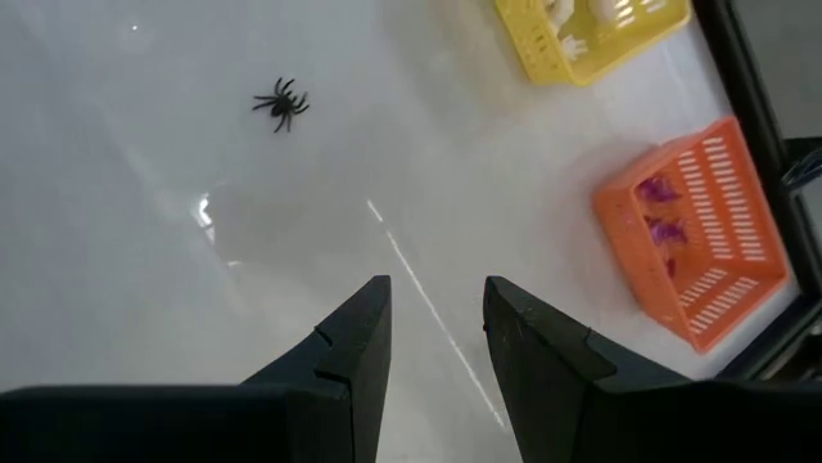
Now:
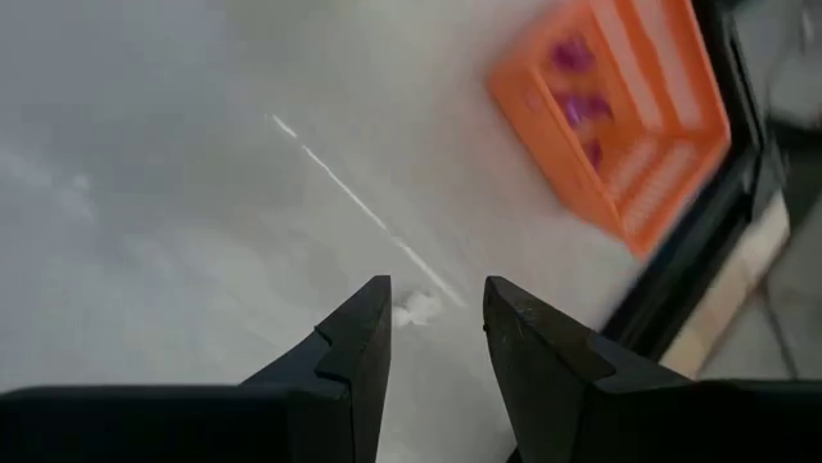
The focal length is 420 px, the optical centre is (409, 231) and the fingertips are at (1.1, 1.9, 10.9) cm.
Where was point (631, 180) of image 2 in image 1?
[700, 294]
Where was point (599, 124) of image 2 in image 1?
[676, 247]
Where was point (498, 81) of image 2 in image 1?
[601, 200]
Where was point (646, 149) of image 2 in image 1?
[715, 274]
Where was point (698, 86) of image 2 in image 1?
[760, 229]
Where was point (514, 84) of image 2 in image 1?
[615, 203]
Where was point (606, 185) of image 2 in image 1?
[678, 294]
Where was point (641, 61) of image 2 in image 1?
[715, 205]
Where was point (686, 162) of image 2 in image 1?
[750, 287]
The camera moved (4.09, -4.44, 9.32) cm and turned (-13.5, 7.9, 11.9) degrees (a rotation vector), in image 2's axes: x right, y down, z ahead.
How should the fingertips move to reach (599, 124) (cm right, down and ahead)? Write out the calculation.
Match in image 1: (676, 247)
Lens distortion: small
Corrected for the turn = (676, 247) rotated by (13.5, -7.9, -11.9) degrees = (596, 102)
Disparity in y = 102 - 124 = -22 px
Pixels from centre = 102 - 231 = -129 px
Depth = (focal length * move down - pixels from centre * move ahead) / disparity = (420 * (-4.44) - (-129) * 9.32) / (-22) = (-1864.8 - (-1202.28)) / (-22) = -662.52 / (-22) = 30.1 cm
Right of the camera: about 13.7 cm
Down from the camera: about -7.8 cm
From the fingertips = (right, down, depth) - fingertips = (13.7, -7.8, 30.1) - (1.1, 1.9, 10.9) = (12.6, -9.7, 19.2) cm
Is that point where the fingertips would close? no
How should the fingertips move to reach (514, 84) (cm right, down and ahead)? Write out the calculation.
Match in image 1: (615, 203)
Lens distortion: small, but there's too little parallax to triangulate reliably
Depth: about 22.3 cm
Right of the camera = (x - centre x) * depth / focal length = (514 - 409) * 22.3 / 420 = 5.6 cm
Down from the camera = (y - centre y) * depth / focal length = (84 - 231) * 22.3 / 420 = -7.8 cm
From the fingertips = (right, down, depth) - fingertips = (5.6, -7.8, 22.3) - (1.1, 1.9, 10.9) = (4.5, -9.7, 11.4) cm
Is that point where the fingertips would close? no
